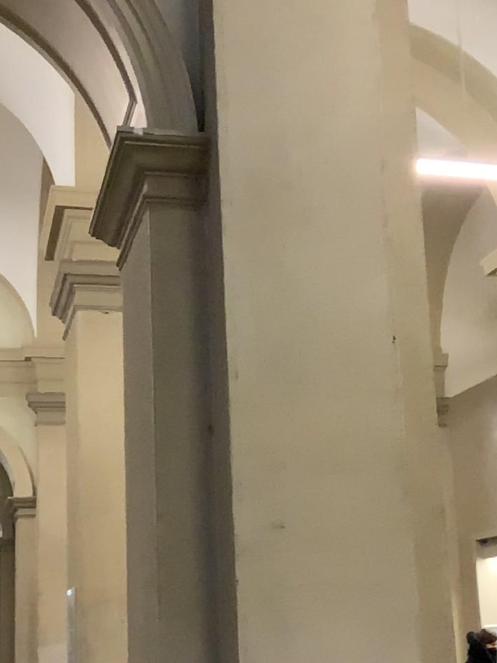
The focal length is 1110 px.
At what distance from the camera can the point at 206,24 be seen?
3445 millimetres

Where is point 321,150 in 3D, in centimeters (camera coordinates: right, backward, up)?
(22, -339, 54)

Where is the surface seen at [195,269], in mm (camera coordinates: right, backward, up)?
(-154, -3273, 178)

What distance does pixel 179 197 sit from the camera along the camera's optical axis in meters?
3.36

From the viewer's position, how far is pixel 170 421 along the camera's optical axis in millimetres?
3191

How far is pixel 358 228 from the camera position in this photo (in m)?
3.33

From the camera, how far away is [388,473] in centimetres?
314

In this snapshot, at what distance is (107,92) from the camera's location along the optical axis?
162 inches

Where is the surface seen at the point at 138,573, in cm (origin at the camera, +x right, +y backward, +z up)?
(-32, -316, -70)

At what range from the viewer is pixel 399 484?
3.14 m

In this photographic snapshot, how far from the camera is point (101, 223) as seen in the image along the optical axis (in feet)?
11.5

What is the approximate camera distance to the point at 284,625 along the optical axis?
2.97 metres
